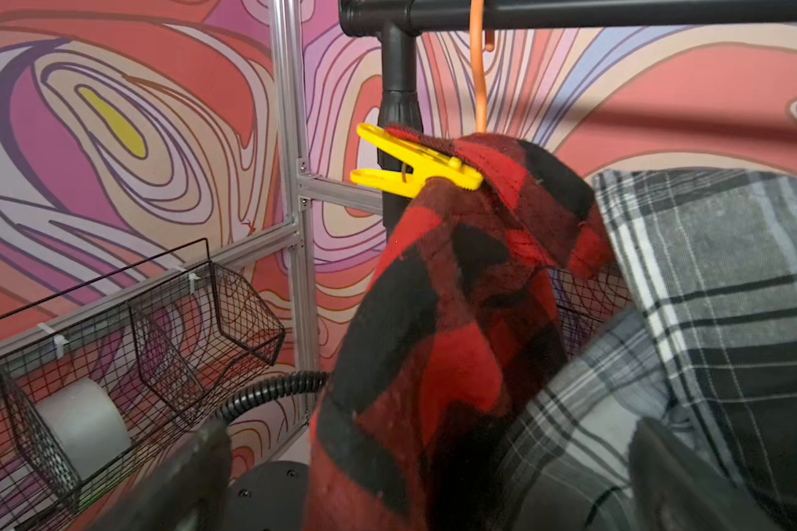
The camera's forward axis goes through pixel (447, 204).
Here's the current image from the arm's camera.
(1) In the camera's frame, with x right, y down, z forward, what is the (x, y, z) position of the yellow clothespin in m?
Solution: (-0.001, -0.016, 0.180)
